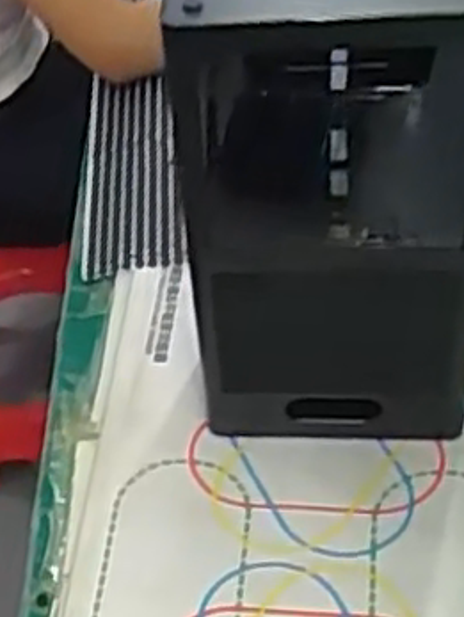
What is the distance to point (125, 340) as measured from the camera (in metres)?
0.972

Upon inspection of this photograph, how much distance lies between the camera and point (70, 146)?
135.1 centimetres

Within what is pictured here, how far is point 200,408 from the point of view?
903mm

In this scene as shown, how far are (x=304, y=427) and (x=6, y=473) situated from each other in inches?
37.80

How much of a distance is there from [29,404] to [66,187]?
0.422m

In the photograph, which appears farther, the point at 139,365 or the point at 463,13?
the point at 139,365

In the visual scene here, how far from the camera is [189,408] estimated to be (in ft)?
2.975

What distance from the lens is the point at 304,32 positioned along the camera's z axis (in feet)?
2.097

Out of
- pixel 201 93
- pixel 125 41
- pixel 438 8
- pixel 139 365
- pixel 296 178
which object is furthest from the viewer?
pixel 125 41

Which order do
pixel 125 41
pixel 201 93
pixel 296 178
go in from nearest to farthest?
pixel 201 93 → pixel 296 178 → pixel 125 41

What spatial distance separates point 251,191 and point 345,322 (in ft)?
0.369

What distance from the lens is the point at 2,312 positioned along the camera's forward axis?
197.4 centimetres

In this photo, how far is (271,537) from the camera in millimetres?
819

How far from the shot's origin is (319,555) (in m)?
0.805

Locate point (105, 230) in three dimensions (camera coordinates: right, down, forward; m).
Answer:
(-0.143, -0.088, 1.305)

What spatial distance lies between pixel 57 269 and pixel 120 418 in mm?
631

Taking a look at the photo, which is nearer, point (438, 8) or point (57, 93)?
point (438, 8)

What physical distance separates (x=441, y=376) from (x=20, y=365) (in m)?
1.238

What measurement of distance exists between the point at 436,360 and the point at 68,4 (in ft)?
2.240

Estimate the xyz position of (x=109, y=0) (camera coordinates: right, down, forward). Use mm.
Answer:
(-132, -325, 1260)

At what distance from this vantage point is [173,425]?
0.899 m

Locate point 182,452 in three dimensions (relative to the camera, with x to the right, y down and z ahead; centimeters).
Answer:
(-3.8, 11.2, 87.9)

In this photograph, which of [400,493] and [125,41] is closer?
[400,493]
